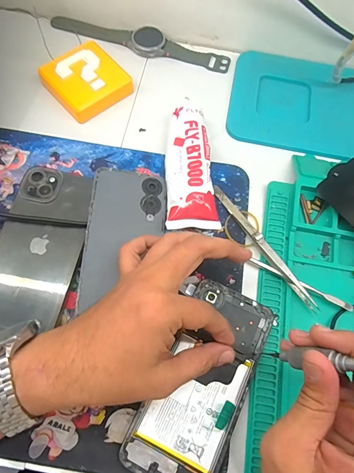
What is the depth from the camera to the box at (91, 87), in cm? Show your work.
Edges: (55, 99), (115, 62)
Real size across the view: about 8.1 cm
Apparent size = sqrt((115 - 55)^2 + (99 - 62)^2) = 70 px
Focal length: about 330 px
Depth = focal length * real size / apparent size = 330 * 8.1 / 70 = 38.2 cm
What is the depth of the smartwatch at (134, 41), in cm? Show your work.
Edges: (50, 22), (229, 58)
Real size across the view: about 23.2 cm
Apparent size = sqrt((229 - 50)^2 + (58 - 22)^2) = 183 px
Depth = focal length * real size / apparent size = 330 * 23.2 / 183 = 41.8 cm
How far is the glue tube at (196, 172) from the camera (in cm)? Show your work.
Edges: (186, 98), (188, 228)
Real size across the view: about 13.4 cm
Apparent size = sqrt((188 - 186)^2 + (228 - 98)^2) = 130 px
Depth = focal length * real size / apparent size = 330 * 13.4 / 130 = 34.0 cm
